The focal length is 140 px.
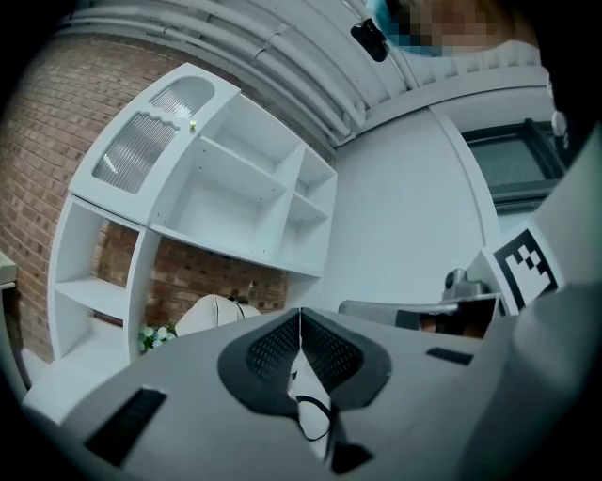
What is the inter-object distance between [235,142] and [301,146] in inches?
14.65

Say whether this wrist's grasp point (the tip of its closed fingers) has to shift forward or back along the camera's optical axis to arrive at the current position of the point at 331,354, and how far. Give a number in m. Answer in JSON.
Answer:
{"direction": "back", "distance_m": 0.040}

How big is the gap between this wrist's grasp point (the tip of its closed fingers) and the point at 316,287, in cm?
60.5

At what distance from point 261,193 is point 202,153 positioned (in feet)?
1.013

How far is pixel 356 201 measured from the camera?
1063 mm

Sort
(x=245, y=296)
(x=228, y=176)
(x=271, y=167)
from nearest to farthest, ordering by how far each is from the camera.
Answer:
(x=228, y=176), (x=245, y=296), (x=271, y=167)

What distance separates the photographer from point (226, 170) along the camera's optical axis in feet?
1.675

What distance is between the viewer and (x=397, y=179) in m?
0.845

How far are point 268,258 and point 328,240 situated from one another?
353 mm

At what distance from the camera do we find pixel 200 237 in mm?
546

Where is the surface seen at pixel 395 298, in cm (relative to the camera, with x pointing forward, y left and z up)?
(64.6, -50.6, -31.8)

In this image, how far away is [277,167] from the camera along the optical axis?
2.600 feet

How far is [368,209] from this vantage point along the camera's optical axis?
0.959 m

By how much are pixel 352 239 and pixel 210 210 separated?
88.5 centimetres

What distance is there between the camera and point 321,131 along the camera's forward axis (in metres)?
1.283

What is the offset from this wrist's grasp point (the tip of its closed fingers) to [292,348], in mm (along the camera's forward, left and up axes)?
(-17, 15, -30)

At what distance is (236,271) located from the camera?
69.9 cm

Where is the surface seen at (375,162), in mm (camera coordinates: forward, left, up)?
(1031, -631, 650)

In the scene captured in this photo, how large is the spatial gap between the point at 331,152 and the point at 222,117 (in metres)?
1.222

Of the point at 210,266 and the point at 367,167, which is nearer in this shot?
the point at 210,266

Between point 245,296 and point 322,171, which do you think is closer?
point 245,296

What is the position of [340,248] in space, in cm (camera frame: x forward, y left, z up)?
(102.4, -29.7, -7.0)

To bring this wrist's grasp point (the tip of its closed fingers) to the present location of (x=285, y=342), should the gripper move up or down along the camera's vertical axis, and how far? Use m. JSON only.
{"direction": "down", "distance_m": 0.018}

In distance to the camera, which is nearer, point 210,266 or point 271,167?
point 210,266

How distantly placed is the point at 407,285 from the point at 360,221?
52.6 cm

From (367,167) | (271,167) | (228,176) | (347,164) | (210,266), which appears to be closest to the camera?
(228,176)

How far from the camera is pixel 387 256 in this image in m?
0.759
